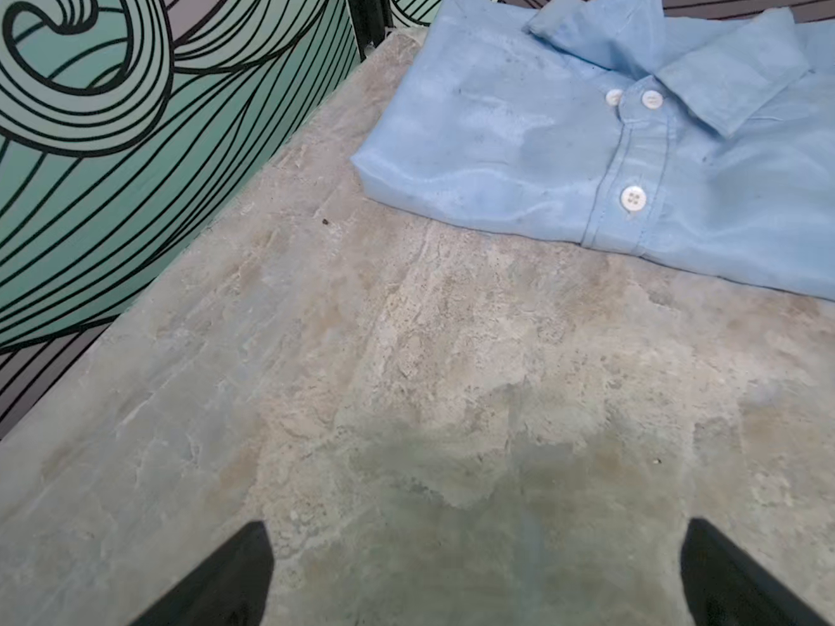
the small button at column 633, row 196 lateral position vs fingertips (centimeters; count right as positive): 8
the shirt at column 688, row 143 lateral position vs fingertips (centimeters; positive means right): 12
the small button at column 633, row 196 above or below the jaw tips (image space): above
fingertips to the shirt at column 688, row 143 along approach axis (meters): 0.17
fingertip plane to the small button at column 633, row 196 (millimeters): 136
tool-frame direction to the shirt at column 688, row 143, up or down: up
